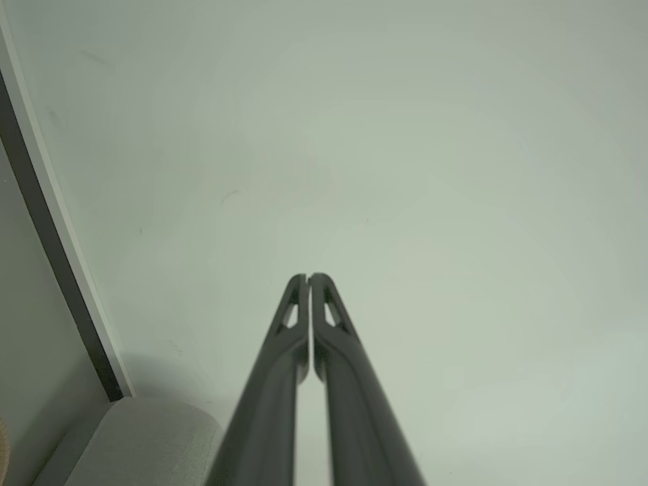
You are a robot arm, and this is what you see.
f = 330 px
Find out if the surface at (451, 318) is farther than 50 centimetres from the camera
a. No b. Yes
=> b
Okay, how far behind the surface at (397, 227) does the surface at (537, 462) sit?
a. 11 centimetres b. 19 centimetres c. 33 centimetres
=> c
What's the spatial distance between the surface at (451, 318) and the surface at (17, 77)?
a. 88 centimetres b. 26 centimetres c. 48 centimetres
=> a
